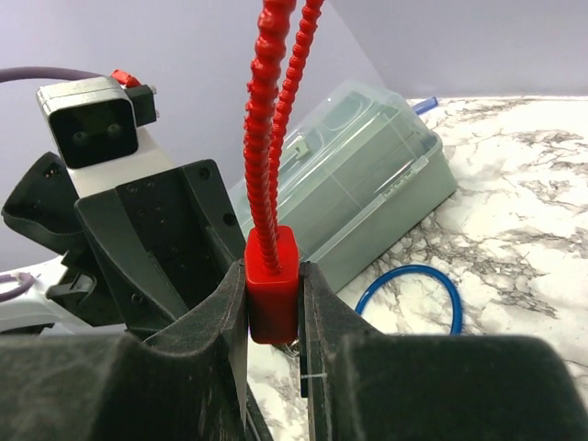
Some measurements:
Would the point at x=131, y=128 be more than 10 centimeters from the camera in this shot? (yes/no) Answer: Yes.
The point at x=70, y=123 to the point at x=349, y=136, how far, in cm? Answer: 38.8 centimeters.
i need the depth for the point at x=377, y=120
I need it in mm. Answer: 506 millimeters.
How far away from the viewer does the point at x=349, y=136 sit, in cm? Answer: 51.3 centimeters.
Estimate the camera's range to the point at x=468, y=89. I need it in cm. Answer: 73.1 centimeters.
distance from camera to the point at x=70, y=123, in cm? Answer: 18.4 centimeters.
